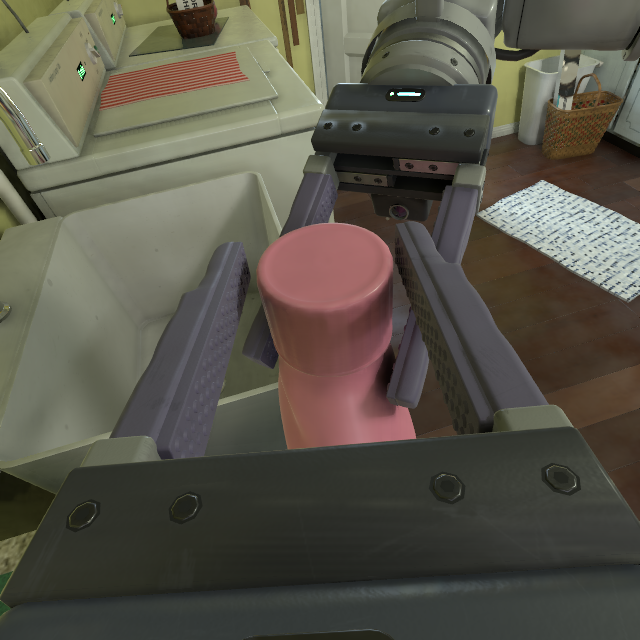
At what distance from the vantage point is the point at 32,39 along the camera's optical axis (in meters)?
0.956

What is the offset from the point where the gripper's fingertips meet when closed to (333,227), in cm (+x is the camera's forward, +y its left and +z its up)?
(-1.0, -0.5, 0.8)

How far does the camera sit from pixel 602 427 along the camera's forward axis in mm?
1281

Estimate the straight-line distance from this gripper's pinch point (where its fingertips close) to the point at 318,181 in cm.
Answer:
5.5

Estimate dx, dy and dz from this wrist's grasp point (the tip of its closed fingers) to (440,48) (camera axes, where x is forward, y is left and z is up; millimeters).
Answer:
(21, -55, 96)

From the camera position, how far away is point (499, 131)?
8.671 ft

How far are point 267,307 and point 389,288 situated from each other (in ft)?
0.139

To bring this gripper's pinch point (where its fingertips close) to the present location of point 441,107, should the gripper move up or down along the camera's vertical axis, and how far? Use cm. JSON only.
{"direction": "up", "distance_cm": 6.9}

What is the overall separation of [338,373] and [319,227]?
0.185ft

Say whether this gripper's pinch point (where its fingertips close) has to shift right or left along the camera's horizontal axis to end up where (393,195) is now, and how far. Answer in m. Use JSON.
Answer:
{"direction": "right", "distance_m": 0.040}

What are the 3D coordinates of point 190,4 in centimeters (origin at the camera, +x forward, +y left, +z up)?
(142.1, 45.2, 110.2)

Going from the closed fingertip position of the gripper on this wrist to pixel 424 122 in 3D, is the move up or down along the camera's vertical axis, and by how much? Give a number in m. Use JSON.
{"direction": "up", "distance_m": 0.063}

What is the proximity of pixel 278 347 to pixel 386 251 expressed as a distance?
5.4 cm

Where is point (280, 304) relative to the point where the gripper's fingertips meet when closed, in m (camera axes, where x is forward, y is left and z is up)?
(-0.034, 0.013, -0.023)

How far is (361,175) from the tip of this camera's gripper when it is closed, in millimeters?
71

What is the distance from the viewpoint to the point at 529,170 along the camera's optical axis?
7.703 feet

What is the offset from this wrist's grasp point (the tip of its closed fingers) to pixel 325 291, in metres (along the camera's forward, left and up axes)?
(-0.033, -0.002, -0.019)

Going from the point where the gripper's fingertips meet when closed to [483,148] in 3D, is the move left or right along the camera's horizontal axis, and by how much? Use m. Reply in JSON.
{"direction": "right", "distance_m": 0.073}

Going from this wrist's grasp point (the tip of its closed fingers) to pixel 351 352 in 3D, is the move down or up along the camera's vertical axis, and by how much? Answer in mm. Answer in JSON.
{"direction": "down", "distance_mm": 39}

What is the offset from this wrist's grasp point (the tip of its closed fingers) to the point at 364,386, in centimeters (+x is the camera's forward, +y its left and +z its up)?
(-0.2, -1.8, -5.5)
